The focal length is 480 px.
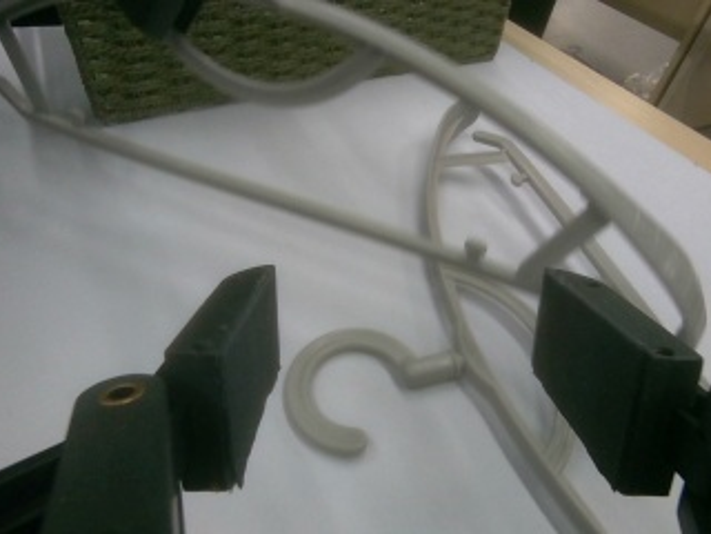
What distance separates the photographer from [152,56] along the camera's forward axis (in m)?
0.337

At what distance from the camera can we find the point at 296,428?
8.33 inches

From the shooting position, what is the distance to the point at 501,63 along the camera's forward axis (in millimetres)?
478

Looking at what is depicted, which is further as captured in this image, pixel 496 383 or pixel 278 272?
pixel 278 272

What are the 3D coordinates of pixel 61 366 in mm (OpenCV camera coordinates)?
(-135, 45, 223)

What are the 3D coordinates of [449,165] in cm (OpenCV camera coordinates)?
(6.6, -7.1, 33.6)

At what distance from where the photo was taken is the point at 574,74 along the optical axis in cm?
49.8

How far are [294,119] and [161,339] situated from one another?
0.213m

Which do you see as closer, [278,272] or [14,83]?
[278,272]

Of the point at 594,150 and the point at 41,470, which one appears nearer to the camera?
the point at 41,470

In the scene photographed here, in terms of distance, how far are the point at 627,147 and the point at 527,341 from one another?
0.237 metres

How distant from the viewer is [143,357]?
22.9cm

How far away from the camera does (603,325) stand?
0.076m

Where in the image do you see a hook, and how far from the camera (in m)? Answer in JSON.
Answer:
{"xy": [301, 394], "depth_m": 0.219}

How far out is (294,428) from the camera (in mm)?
212

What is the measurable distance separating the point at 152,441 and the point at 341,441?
155 mm

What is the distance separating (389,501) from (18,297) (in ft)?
0.683

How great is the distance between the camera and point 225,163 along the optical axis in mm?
334
